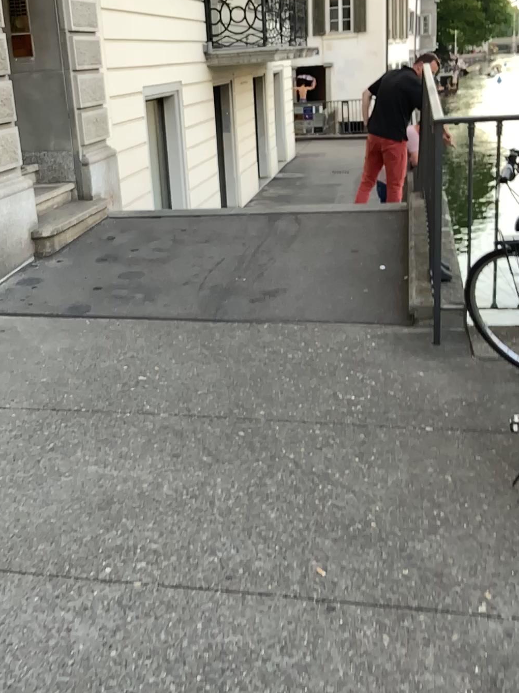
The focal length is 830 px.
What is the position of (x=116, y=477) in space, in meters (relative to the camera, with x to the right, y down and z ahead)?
(-0.52, 0.47, 3.00)

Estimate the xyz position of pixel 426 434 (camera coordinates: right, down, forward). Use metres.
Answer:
(0.65, 0.34, 3.30)

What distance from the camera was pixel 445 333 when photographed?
4.45 m

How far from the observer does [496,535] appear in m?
2.62

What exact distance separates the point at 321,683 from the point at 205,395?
5.81ft

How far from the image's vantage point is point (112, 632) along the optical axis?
2.23 m

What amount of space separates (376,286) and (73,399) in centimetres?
211

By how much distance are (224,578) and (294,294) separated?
2.71 metres

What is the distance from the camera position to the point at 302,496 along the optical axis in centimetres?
287

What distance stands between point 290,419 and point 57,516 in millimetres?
1090

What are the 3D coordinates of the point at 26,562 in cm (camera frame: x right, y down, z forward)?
(-70, 65, 252)

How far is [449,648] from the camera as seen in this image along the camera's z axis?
2160mm

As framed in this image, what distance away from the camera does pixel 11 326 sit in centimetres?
470

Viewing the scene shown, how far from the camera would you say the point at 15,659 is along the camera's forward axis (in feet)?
7.01

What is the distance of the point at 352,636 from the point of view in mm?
2205

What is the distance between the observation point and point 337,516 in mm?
2747
